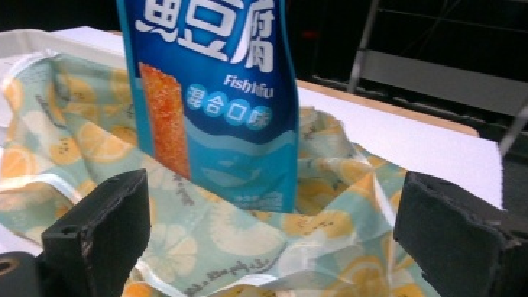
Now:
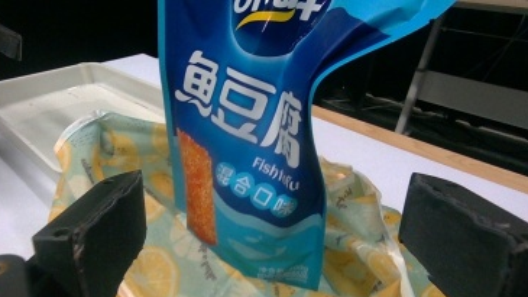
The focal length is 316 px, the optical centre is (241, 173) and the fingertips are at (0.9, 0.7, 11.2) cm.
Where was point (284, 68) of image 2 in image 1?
out of view
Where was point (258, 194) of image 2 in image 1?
[232, 111]
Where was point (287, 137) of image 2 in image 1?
[259, 44]
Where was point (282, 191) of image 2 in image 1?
[257, 104]
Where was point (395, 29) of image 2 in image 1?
out of view
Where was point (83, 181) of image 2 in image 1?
[40, 117]
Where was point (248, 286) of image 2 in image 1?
[227, 205]
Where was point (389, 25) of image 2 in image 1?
out of view
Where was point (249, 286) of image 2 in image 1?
[228, 205]
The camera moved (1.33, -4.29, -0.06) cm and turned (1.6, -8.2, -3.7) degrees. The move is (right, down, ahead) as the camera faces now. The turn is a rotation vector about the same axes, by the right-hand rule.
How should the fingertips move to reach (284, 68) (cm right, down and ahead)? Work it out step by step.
Match in image 1: out of view, so can't triangulate
Depth by eye ~ 16.8 cm
Right of the camera = (x - centre x) * depth / focal length = (284 - 241) * 16.8 / 316 = 2.3 cm
Down from the camera = (y - centre y) * depth / focal length = (68 - 173) * 16.8 / 316 = -5.6 cm
Offset = (right, down, depth) - fingertips = (2.3, -5.6, 16.8) - (0.9, 0.7, 11.2) = (1.4, -6.3, 5.6) cm
Would closing now pinch that exact spot? no
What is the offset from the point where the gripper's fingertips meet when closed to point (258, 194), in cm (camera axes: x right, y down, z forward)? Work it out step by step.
Match in image 1: (232, 111)
Lens distortion: small
Corrected for the turn = (232, 111) rotated by (-1.6, 8.2, 3.7) degrees = (281, 121)
Shift in y = 121 - 194 = -73 px
Pixels from centre = 121 - 173 = -52 px
Depth = (focal length * move down - pixels from centre * move ahead) / shift = (316 * (-4.29) - (-52) * (-0.06)) / (-73) = (-1355.64 - 3.12) / (-73) = -1358.76 / (-73) = 18.6 cm
Right of the camera = (x - centre x) * depth / focal length = (258 - 241) * 18.6 / 316 = 1.0 cm
Down from the camera = (y - centre y) * depth / focal length = (194 - 173) * 18.6 / 316 = 1.2 cm
Offset = (right, down, depth) - fingertips = (1.0, 1.2, 18.6) - (0.9, 0.7, 11.2) = (0.1, 0.5, 7.4) cm
Would closing now pinch that exact spot? no
